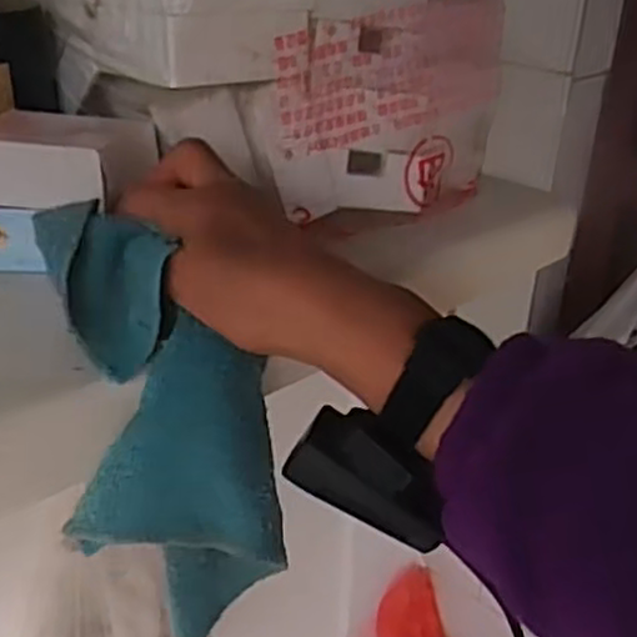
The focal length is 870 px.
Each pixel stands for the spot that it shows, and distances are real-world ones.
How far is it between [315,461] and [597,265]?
715 mm

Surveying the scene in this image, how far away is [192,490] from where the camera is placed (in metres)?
0.370

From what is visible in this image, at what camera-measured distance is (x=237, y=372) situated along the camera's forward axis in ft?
1.262

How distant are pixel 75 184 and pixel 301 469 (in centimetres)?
19.1

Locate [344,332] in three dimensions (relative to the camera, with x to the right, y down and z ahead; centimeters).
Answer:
(1.0, 0.6, 34.8)

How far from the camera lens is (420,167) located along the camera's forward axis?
529 millimetres

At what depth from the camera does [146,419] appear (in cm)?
36.7

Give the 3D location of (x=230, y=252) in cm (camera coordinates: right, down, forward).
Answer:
(-3.7, -2.7, 36.5)

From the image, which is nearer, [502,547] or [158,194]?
[502,547]

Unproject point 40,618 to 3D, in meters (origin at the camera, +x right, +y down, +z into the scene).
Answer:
(-0.237, 0.256, 0.727)

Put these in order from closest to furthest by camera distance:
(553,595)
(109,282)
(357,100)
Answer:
(553,595), (109,282), (357,100)

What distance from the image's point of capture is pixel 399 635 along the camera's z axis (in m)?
1.203

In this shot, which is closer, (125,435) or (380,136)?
(125,435)

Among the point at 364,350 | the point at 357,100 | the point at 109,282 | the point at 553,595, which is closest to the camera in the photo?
the point at 553,595

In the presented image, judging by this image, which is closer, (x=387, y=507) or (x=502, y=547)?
(x=502, y=547)

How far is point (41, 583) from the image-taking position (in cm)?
73.6

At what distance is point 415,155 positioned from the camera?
1.726 feet

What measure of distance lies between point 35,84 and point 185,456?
0.923 feet

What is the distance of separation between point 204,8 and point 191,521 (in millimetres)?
244

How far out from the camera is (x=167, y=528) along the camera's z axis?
1.210 feet

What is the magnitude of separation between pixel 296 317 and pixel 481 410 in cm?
8.4

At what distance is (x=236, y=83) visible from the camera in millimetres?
455

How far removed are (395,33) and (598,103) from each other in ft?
1.688
